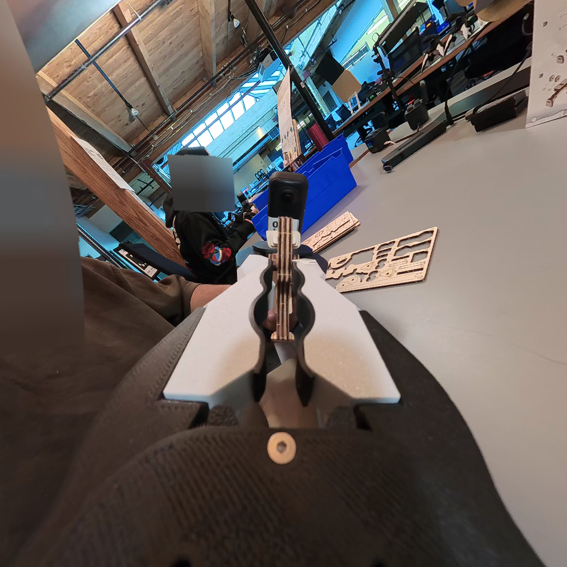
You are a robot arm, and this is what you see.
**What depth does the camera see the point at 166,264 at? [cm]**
120.1 centimetres

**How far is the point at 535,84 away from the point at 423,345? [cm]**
38.0 centimetres

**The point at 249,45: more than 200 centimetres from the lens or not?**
yes

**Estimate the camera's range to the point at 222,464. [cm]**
4.7 centimetres

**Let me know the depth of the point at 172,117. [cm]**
496.7 centimetres

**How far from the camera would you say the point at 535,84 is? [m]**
0.299 metres

